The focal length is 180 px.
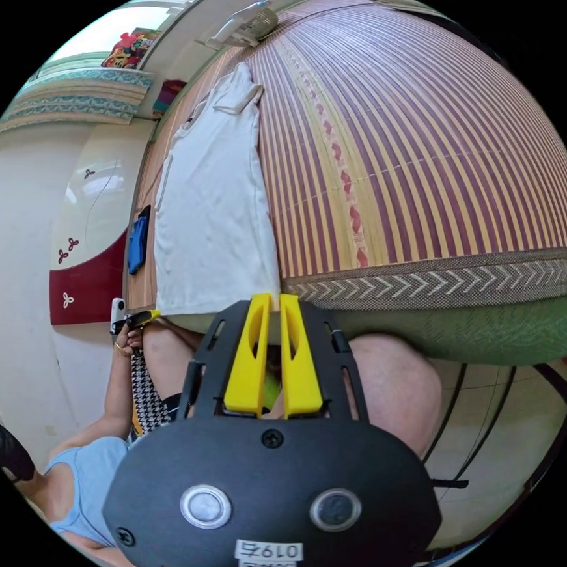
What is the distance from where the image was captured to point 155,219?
0.647 meters

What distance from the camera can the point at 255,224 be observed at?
270mm

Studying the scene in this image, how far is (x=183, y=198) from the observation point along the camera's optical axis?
483mm

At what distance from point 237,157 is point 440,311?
15.95 inches

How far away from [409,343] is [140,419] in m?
1.103

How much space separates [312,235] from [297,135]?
17.0 centimetres

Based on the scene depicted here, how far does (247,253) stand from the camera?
11.62 inches

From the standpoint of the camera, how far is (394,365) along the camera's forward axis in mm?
142

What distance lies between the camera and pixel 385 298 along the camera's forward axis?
164 millimetres

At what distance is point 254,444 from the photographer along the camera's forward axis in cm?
4.0

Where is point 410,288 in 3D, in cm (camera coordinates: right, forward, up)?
(11.7, 14.9, -0.3)

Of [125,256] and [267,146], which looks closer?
[267,146]

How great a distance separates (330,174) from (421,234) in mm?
126

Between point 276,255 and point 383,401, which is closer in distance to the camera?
point 383,401

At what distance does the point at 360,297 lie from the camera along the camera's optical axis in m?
0.181

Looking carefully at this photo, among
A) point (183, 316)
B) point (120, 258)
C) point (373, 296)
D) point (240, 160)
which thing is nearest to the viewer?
point (373, 296)

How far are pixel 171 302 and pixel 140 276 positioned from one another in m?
0.540

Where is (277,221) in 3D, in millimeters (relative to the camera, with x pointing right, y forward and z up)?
(-8, 260, 90)

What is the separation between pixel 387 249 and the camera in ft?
0.536

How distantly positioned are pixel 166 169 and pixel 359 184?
2.743 feet

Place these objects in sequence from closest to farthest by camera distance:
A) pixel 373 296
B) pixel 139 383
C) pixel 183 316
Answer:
pixel 373 296
pixel 183 316
pixel 139 383

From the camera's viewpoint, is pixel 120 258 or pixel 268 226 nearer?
pixel 268 226

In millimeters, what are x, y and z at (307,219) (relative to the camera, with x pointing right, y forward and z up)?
(31, 226, 81)
